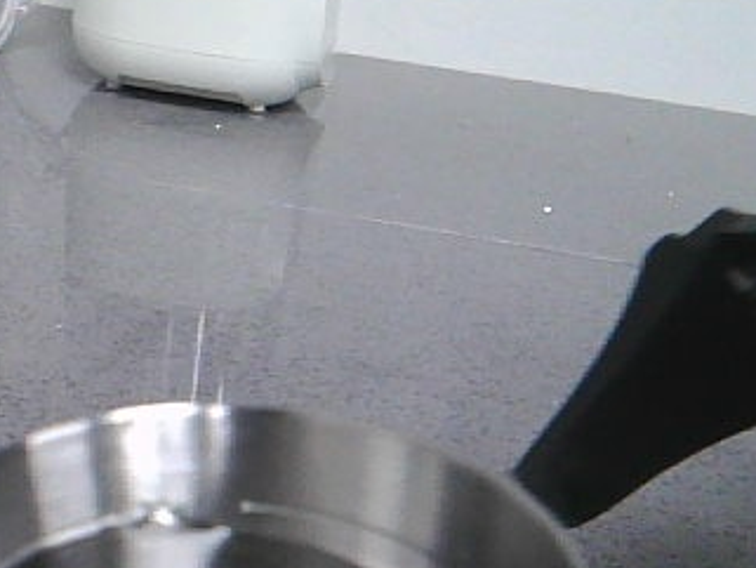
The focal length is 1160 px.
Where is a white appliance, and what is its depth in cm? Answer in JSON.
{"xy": [199, 10], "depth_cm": 88.4}
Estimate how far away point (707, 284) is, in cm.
27.4
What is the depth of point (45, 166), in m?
0.73
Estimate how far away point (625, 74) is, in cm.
117.6
